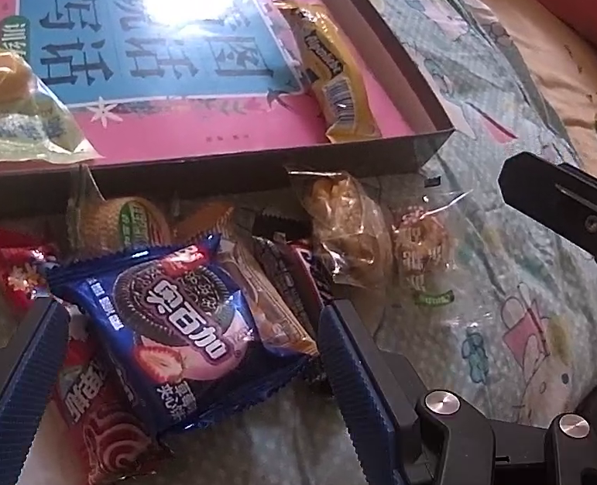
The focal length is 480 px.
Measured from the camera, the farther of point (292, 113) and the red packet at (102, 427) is point (292, 113).
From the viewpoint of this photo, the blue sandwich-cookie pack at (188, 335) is fifteen centimetres away.
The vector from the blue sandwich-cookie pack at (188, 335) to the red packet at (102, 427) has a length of four centimetres.
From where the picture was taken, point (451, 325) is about twenty-five centimetres away.
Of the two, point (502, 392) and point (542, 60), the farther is point (542, 60).
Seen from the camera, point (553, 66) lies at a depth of forty-eight centimetres.
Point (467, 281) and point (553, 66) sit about thirty-seven centimetres from each other.
